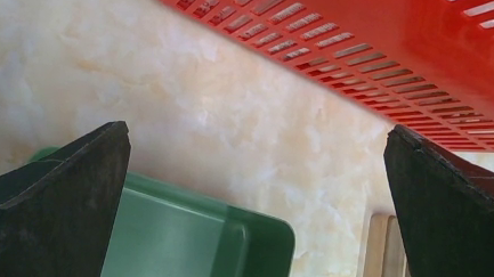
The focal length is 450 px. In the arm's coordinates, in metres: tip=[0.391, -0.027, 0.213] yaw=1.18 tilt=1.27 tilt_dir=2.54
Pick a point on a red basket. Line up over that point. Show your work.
Red basket: at (464, 49)
Where the gripper would land: (98, 186)
Offset right in the picture ≈ 0.180 m
Offset up in the picture ≈ 0.083 m
Picture right, in the arm's axes = (cos(yaw), sin(yaw)) = (cos(1.18), sin(1.18)) = (0.381, 0.925)
Picture up, in the arm's axes = (-sin(yaw), cos(yaw)) = (-0.925, 0.381)
Move = offset right × picture right + offset up × picture up = 0.180 × (0.381, 0.925) + 0.083 × (-0.925, 0.381) = (-0.008, 0.198) m
New position = tip + move = (0.391, -0.027) + (-0.008, 0.198) = (0.383, 0.171) m
Length of the move = √((-0.008)² + 0.198²) = 0.198 m
Already lined up (within 0.02 m)? 0.198 ≥ 0.02, so no
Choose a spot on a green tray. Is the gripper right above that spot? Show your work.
Green tray: at (195, 273)
Where the gripper would land: (98, 186)
Offset right in the picture ≈ 0.077 m
Offset up in the picture ≈ -0.057 m
Picture right, in the arm's axes = (cos(yaw), sin(yaw)) = (cos(1.18), sin(1.18)) = (0.381, 0.925)
Picture up, in the arm's axes = (-sin(yaw), cos(yaw)) = (-0.925, 0.381)
Move = offset right × picture right + offset up × picture up = 0.077 × (0.381, 0.925) + (-0.057) × (-0.925, 0.381) = (0.082, 0.050) m
New position = tip + move = (0.391, -0.027) + (0.082, 0.050) = (0.473, 0.023) m
Length of the move = √(0.082² + 0.050²) = 0.096 m
Lined up (within 0.02 m)? 0.096 ≥ 0.02, so no
